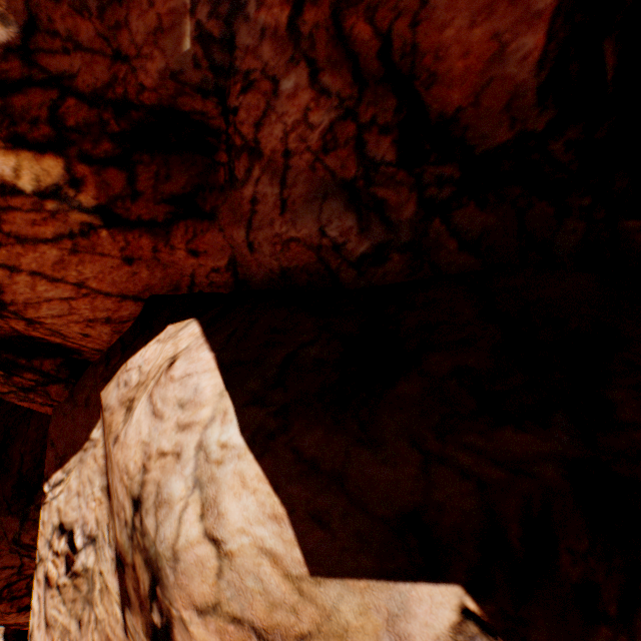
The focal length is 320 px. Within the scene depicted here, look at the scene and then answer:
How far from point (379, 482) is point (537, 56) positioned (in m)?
4.66

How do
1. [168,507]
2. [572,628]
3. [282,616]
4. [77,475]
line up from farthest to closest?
[77,475] → [168,507] → [282,616] → [572,628]

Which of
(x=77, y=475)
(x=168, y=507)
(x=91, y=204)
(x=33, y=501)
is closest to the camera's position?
(x=168, y=507)

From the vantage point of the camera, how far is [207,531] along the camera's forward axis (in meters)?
3.57

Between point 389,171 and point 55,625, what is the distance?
9.27 metres

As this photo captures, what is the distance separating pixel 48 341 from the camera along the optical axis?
665 cm

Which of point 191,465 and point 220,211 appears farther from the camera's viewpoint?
point 220,211

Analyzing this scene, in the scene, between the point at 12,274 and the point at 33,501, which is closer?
the point at 12,274

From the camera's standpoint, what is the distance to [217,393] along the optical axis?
4211 millimetres

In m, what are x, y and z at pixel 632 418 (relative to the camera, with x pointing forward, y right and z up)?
(2.81, 2.73, -0.86)

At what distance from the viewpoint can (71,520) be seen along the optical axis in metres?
6.24

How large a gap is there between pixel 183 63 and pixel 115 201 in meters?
2.28

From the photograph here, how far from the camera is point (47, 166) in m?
4.54

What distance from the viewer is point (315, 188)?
4562 mm

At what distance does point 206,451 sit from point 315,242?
326 cm

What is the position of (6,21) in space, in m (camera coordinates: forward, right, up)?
(3.99, -3.91, 3.73)

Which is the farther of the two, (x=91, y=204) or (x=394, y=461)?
(x=91, y=204)

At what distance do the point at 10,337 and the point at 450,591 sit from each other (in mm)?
8510

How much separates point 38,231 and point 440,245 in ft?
19.5

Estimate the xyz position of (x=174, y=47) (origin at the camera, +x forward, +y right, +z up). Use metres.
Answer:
(4.07, -1.85, 3.47)

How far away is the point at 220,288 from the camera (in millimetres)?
6129

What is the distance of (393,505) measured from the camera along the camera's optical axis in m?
2.91

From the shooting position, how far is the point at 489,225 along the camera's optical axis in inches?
177
